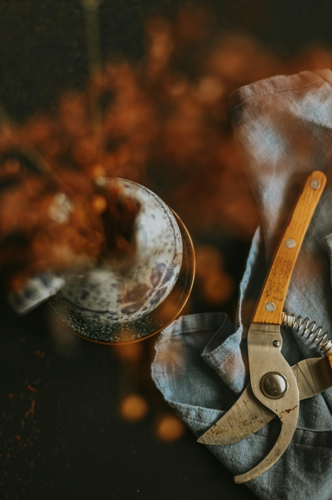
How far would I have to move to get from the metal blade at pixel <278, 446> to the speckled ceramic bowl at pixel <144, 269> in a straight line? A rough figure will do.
About 156 mm.
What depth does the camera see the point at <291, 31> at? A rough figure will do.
About 546 mm.
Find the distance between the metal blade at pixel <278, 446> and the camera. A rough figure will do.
About 471 mm.
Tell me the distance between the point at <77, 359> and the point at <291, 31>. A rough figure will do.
About 295 mm.
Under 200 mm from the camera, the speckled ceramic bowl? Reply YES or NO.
NO.
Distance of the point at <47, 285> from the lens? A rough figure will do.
About 405 mm.
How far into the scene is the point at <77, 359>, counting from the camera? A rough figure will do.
About 504 mm.
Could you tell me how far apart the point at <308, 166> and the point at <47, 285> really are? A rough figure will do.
About 215 mm.
